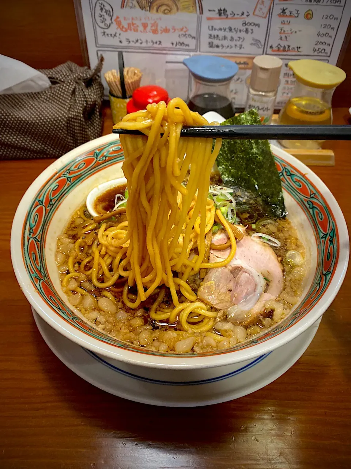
the condiment bottle with yellow cap located at [310, 98] real-world length: 119 mm
the soy sauce dispenser bottle located at [211, 84] depth value: 572 mm
Distance (the yellow cup located at [118, 107], the soy sauce dispenser bottle located at [211, 84]): 132 mm
